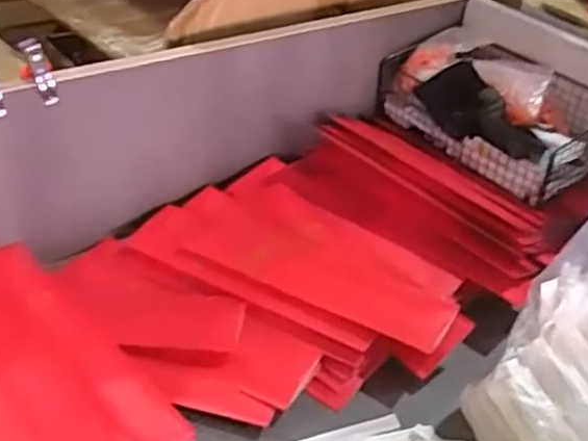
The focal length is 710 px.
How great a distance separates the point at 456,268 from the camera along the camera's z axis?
720mm

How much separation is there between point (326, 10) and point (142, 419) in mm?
558

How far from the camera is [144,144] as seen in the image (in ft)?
2.431

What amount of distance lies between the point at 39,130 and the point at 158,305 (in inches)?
7.74

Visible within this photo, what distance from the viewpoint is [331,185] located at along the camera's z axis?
796mm

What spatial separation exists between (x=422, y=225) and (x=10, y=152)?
0.413m

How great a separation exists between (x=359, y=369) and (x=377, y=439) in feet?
0.233

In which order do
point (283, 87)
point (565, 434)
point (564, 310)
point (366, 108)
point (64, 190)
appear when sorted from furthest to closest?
point (366, 108)
point (283, 87)
point (64, 190)
point (564, 310)
point (565, 434)

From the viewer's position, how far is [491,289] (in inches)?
27.82

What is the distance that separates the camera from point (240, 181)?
32.47 inches

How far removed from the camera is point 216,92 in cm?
77.9

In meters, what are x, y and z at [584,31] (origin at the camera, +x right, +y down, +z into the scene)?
(0.364, -0.237, 0.874)

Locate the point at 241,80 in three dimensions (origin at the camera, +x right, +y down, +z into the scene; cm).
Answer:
(-5.8, -15.6, 79.0)

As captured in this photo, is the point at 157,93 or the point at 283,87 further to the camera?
the point at 283,87

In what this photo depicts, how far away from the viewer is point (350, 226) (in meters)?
0.760

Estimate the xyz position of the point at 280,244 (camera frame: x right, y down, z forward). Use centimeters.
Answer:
(-1.4, 2.5, 73.4)

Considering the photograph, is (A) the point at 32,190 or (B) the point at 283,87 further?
(B) the point at 283,87

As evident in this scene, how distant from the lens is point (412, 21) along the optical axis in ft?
2.947

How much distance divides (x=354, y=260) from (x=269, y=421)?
0.657 ft

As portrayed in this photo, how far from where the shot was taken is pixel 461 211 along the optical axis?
2.484 feet

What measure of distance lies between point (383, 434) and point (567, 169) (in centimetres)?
39.5

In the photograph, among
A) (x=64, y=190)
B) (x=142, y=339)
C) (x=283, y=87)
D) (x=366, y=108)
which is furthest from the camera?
(x=366, y=108)
